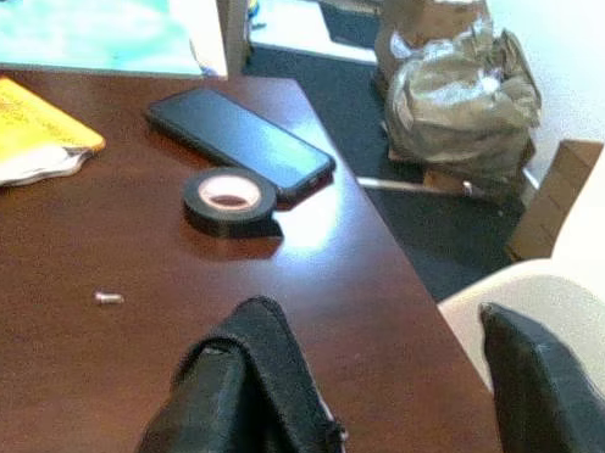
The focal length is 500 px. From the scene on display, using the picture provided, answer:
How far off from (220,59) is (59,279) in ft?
1.970

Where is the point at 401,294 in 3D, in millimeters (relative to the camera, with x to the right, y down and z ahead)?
(62, 43, 309)

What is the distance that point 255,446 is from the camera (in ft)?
0.255

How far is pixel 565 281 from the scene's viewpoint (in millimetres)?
325

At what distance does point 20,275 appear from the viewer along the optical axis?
277mm

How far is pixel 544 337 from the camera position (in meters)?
0.084

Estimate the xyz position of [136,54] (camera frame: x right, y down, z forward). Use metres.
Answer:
(-0.219, -0.227, 0.683)

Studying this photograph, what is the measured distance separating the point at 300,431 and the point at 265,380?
1.0 centimetres

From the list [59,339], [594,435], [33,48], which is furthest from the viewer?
[33,48]

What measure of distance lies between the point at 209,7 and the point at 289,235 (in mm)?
584

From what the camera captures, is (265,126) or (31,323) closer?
(31,323)

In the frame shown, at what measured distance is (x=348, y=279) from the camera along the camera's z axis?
0.313m

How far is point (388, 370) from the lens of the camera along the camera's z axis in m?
0.260

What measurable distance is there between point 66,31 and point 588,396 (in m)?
0.741

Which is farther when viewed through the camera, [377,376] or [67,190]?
[67,190]

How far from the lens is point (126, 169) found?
1.206 feet

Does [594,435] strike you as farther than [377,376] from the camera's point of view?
No

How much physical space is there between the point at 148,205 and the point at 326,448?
284 millimetres

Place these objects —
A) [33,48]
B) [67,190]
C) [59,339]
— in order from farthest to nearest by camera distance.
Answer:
[33,48] → [67,190] → [59,339]

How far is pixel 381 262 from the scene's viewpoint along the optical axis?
13.01 inches

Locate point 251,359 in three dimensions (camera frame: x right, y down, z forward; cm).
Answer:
(-0.8, 2.2, 8.2)

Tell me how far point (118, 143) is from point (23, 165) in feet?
0.223

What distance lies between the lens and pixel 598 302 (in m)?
0.306
